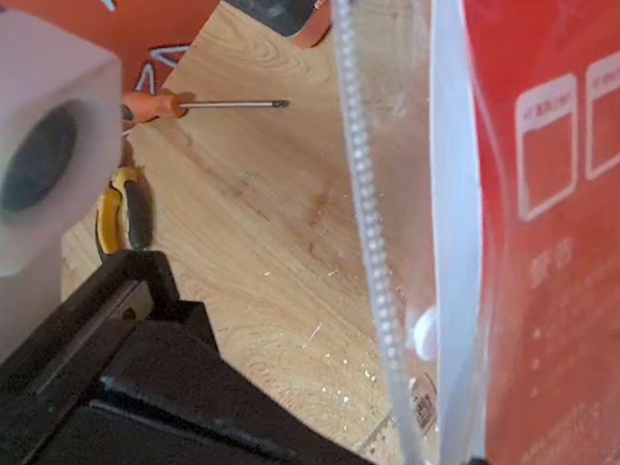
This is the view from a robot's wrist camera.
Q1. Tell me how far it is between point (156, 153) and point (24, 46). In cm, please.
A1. The distance is about 58.6 cm.

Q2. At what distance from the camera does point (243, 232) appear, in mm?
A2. It's 554 mm away.

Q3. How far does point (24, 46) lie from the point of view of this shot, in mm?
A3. About 118 mm.

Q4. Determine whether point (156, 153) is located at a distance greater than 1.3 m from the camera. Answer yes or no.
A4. no

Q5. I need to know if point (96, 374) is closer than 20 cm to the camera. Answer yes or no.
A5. yes

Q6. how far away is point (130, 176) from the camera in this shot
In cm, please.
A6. Roughly 68.1 cm from the viewpoint.

